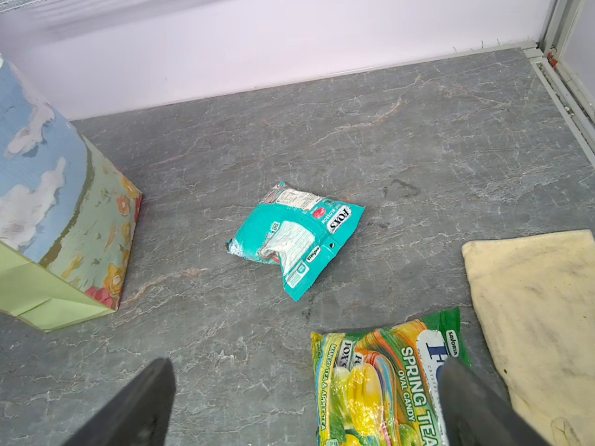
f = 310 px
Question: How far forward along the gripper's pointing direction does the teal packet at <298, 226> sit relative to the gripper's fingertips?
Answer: Approximately 25.5cm.

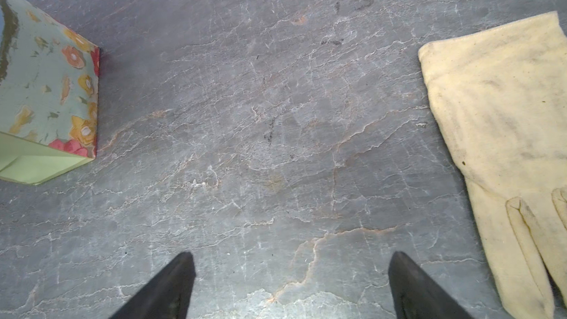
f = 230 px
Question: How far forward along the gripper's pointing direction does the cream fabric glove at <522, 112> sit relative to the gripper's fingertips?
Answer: Approximately 13.5cm.

